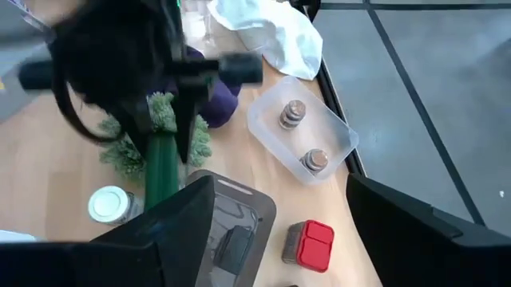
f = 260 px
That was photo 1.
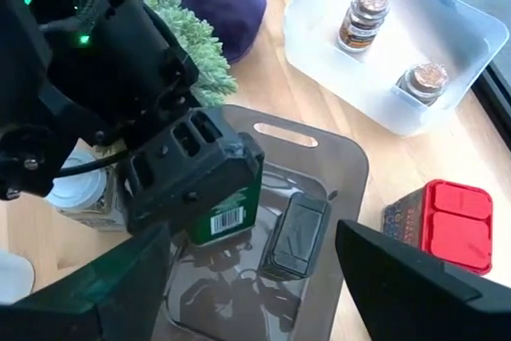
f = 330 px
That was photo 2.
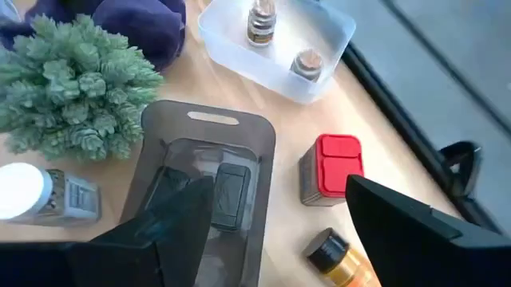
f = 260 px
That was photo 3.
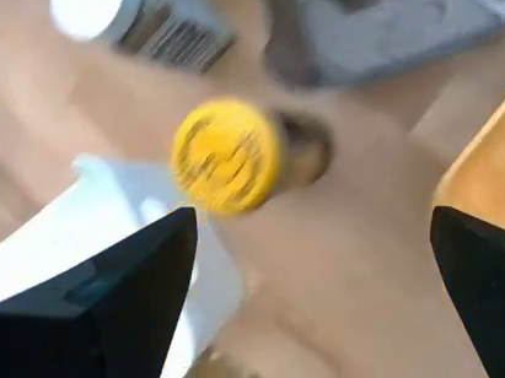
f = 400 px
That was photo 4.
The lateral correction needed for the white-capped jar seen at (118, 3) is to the left.
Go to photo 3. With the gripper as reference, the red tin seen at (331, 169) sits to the right.
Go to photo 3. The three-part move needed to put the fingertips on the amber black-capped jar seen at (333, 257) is 7.1cm right, 14.7cm down and 11.2cm forward.
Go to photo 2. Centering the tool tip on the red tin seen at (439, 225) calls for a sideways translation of 15.0cm right.
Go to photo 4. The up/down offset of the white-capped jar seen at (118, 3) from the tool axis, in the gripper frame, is 5.9cm up.
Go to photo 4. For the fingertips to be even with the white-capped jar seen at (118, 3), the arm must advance 10.4cm.
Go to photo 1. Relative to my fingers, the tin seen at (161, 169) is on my left.
